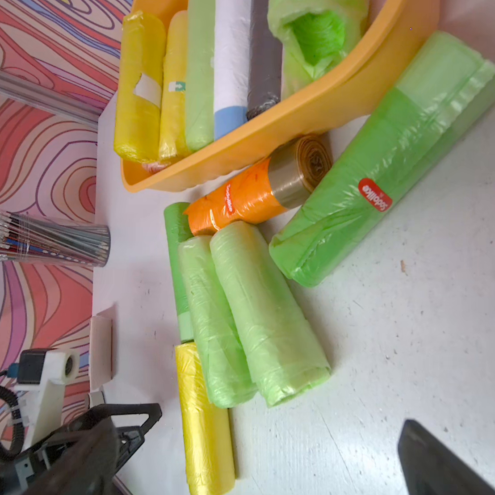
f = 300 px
Q1. If the camera may only move in a straight line, which of the yellow roll @ (x=210, y=471) or the bright green roll @ (x=448, y=86) is the longer trip to bump?
A. the bright green roll B. the yellow roll
A1. B. the yellow roll

Q2. With view-space z negative in front of the camera, would the bright green roll @ (x=448, y=86) or the yellow roll @ (x=210, y=471) have a z of smaller magnitude? Select the bright green roll @ (x=448, y=86) or the yellow roll @ (x=210, y=471).
A. the yellow roll B. the bright green roll
A2. B. the bright green roll

Q3. If you extend the line from the yellow roll @ (x=210, y=471) through the bright green roll @ (x=448, y=86) beyond the bright green roll @ (x=448, y=86), does it keep heading right or left horizontally?
A. left B. right
A3. B. right

Q4. As a shutter curtain closes across the frame starting from the left, which is hidden last, the bright green roll @ (x=448, y=86) or the yellow roll @ (x=210, y=471)?
A. the bright green roll B. the yellow roll
A4. A. the bright green roll

